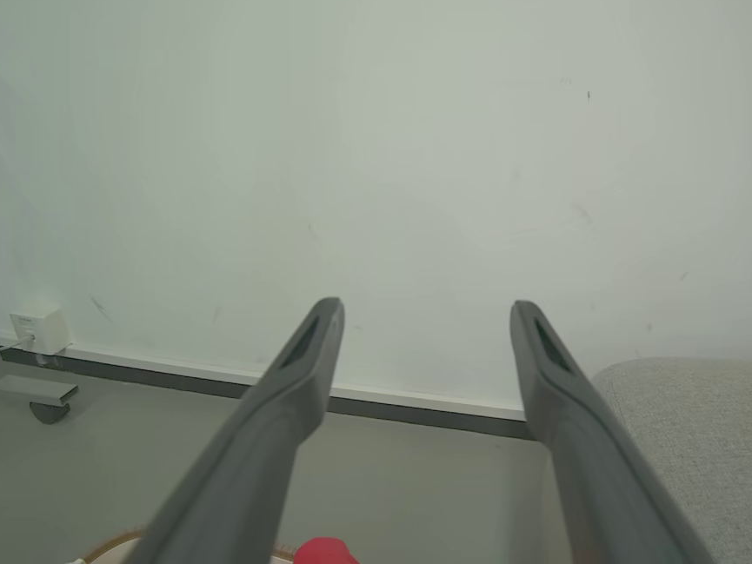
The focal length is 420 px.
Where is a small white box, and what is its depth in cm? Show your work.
Location: (40, 328)
Edges: (16, 335), (68, 330)
Size in pixels = √((68 − 16)² + (335 − 330)²) = 52 px
Physical size ≈ 9.9 cm
Distance = focal length × physical size / size in pixels = 420 × 9.9 / 52 = 80.0 cm
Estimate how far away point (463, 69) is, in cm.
57.0
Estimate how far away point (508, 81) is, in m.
0.567
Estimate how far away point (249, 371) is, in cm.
84.6
